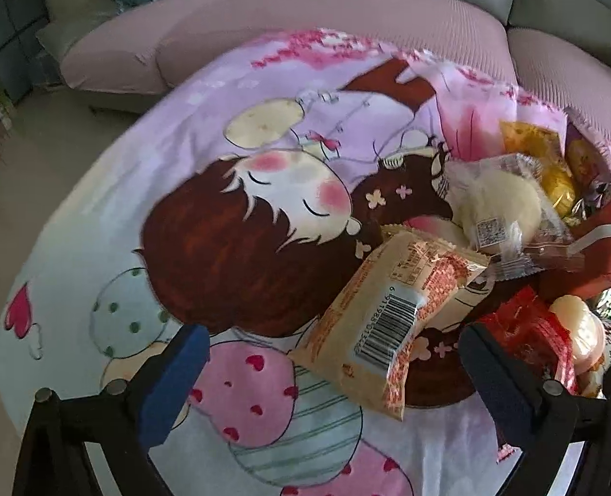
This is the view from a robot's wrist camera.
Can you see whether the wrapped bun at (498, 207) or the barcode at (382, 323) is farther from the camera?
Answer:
wrapped bun
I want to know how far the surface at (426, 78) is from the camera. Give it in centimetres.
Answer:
26.5
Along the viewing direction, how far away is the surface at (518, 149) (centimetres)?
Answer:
19.2
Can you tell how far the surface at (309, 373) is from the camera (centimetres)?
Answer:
14.8
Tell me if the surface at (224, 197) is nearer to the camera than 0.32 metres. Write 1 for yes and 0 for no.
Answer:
1
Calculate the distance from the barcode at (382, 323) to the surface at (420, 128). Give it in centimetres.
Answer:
17.8
